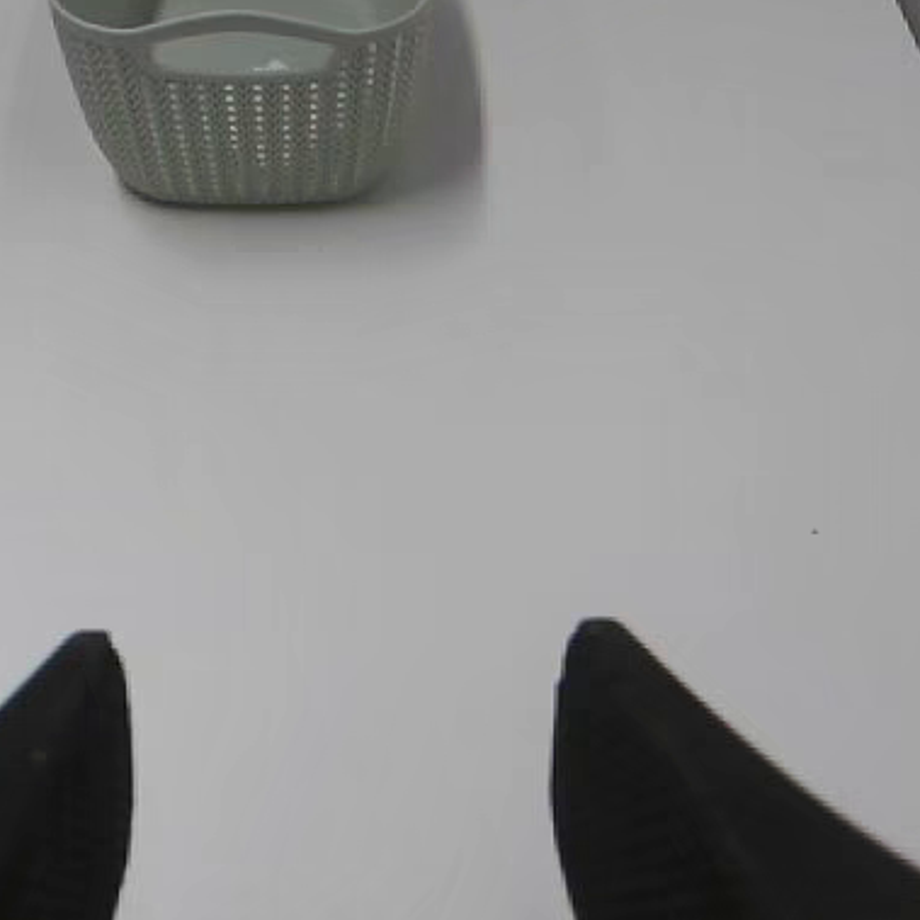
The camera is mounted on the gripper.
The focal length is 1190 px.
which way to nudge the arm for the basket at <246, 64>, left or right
Should be left.

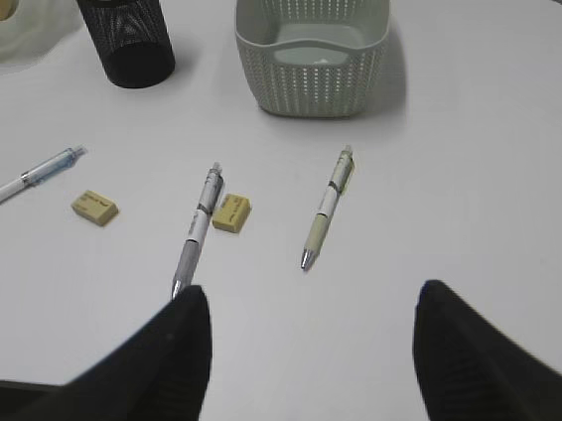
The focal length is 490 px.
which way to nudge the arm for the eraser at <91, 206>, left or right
Should be left.

